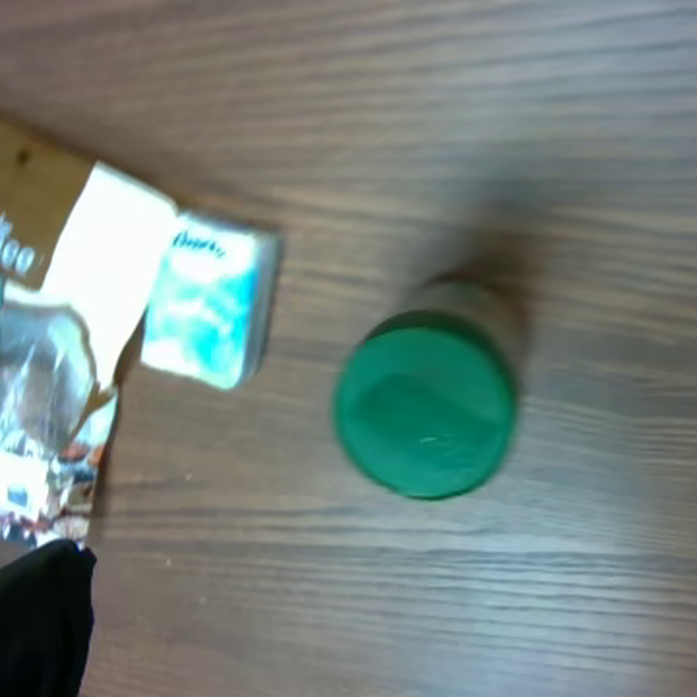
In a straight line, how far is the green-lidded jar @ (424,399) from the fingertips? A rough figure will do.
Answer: around 124 mm
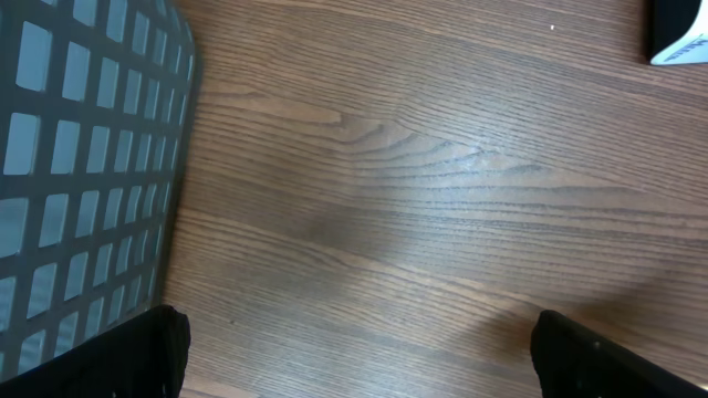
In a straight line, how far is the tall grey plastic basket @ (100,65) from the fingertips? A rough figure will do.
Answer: around 196 mm
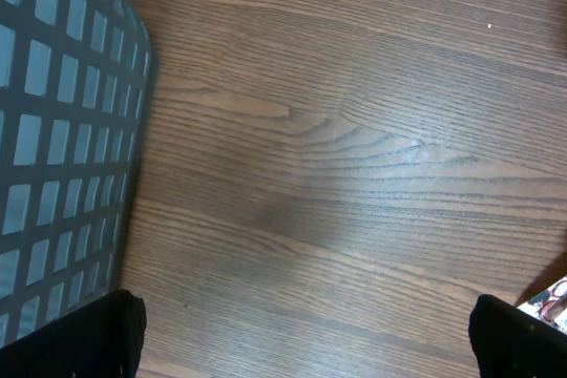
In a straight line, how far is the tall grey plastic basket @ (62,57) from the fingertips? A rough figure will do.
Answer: around 198 mm
